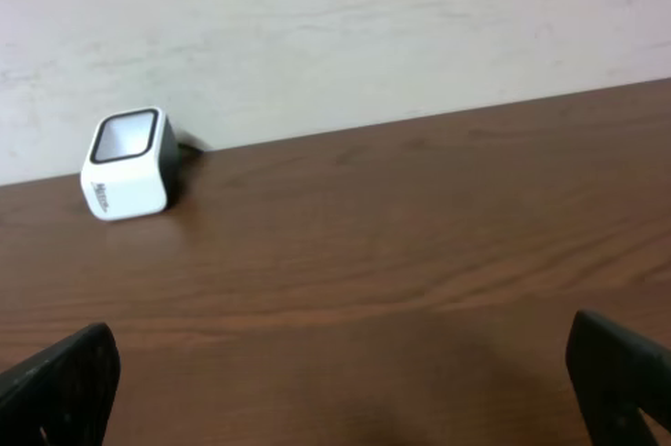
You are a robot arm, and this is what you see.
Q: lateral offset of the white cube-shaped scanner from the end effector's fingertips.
Left 213 mm.
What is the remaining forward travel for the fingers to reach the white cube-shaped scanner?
Around 370 mm.
